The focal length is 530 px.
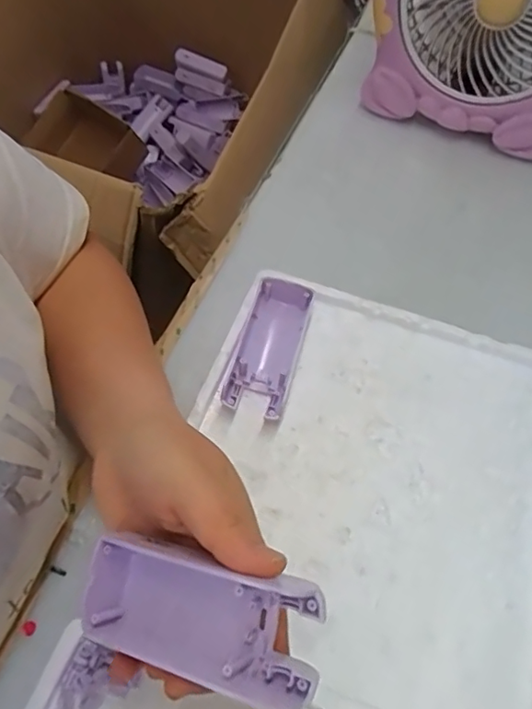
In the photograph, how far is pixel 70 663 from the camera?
282 mm

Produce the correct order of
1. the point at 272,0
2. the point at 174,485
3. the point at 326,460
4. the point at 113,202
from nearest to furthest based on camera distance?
the point at 174,485
the point at 326,460
the point at 113,202
the point at 272,0

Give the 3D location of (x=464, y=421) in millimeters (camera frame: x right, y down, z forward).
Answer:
(143, 48, 379)

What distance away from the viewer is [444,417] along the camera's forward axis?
38.2 cm

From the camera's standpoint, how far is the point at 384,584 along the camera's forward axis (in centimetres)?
31.8

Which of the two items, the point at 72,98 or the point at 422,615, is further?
the point at 72,98

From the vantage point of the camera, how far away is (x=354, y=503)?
343mm

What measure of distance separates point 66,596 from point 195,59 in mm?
1044

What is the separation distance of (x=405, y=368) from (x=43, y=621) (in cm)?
29.4

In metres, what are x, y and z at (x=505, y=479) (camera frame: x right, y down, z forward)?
(0.162, 0.084, 0.356)

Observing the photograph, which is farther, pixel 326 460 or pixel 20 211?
pixel 326 460

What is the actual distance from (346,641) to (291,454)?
4.58 inches

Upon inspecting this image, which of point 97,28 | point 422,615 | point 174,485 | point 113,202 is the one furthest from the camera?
point 97,28

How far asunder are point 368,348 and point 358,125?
1.034 ft

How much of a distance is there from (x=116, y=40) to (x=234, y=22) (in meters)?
0.261

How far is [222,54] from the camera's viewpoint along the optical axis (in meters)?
1.034

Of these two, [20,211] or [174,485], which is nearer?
[174,485]

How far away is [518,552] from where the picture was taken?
0.328 metres

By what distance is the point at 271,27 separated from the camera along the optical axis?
936 millimetres

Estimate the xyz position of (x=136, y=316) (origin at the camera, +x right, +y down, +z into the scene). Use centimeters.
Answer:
(-9.1, -2.7, 37.1)

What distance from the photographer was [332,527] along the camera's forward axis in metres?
0.335

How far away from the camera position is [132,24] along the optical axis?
3.432 ft

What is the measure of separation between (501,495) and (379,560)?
9.5 cm
